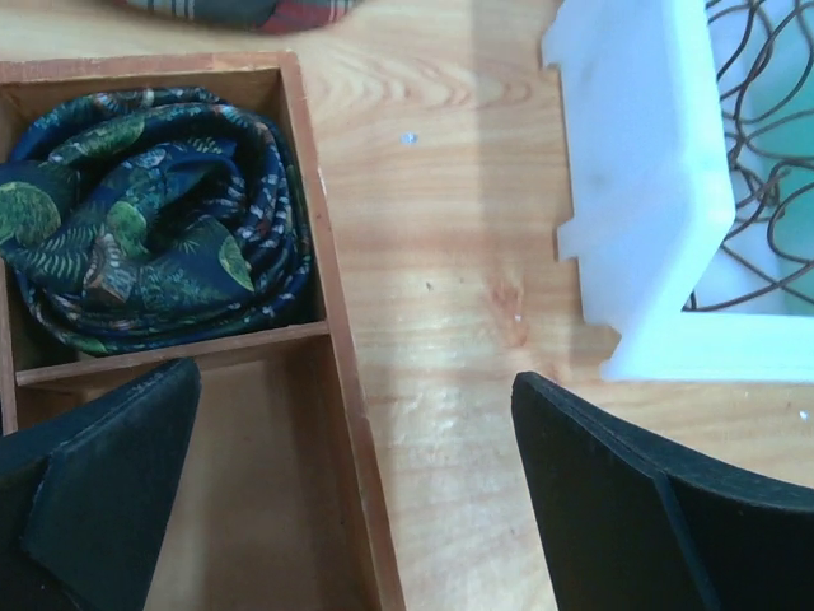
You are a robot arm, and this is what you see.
Question: Do you know how far the fingertips are from the white bin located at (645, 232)? Reply in plain English.
Answer: Straight-line range from the fingertips to the white bin: 10.3 cm.

